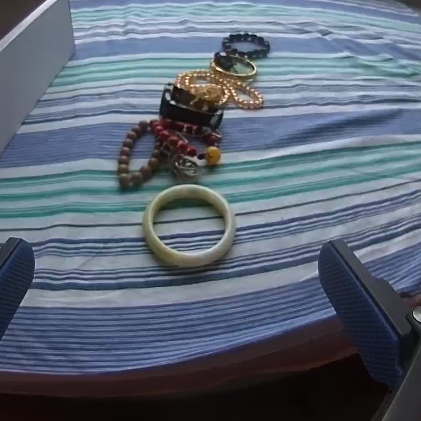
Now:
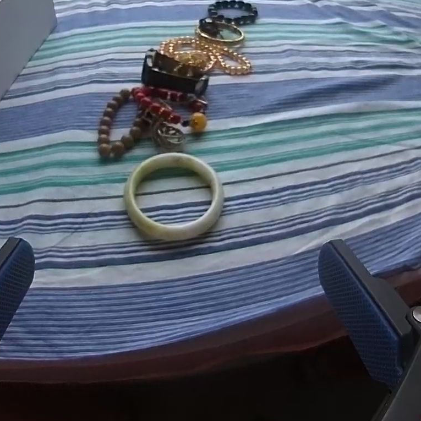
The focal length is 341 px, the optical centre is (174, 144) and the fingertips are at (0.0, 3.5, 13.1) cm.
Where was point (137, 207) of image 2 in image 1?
[155, 234]
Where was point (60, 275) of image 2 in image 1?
[82, 296]
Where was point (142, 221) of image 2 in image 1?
[159, 248]
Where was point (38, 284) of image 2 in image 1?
[61, 304]
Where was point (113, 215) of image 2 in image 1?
[132, 241]
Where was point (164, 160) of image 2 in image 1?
[181, 191]
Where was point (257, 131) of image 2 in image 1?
[268, 164]
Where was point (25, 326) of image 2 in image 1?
[48, 342]
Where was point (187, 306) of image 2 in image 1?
[201, 327]
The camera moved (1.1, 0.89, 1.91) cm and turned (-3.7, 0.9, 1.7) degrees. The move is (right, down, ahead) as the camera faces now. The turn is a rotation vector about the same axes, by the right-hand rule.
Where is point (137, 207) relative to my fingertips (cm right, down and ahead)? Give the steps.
Same point in image 1: (155, 234)
Lens distortion: too large to triangulate
Estimated depth ≈ 25.7 cm
Right of the camera = (x - centre x) * depth / focal length = (137 - 174) * 25.7 / 341 = -2.8 cm
Down from the camera = (y - centre y) * depth / focal length = (207 - 144) * 25.7 / 341 = 4.7 cm
From the fingertips = (right, down, depth) - fingertips = (-2.8, 4.7, 25.7) - (0.0, 3.5, 13.1) = (-2.8, 1.2, 12.6) cm
Between the fingers? no
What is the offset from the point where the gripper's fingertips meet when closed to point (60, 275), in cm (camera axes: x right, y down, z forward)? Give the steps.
Same point in image 1: (82, 296)
Lens distortion: too large to triangulate
Estimated depth ≈ 22.6 cm
Right of the camera ≈ -8.3 cm
Down from the camera ≈ 9.6 cm
From the fingertips = (right, down, depth) - fingertips = (-8.3, 9.6, 22.6) - (0.0, 3.5, 13.1) = (-8.3, 6.1, 9.5) cm
Between the fingers? no
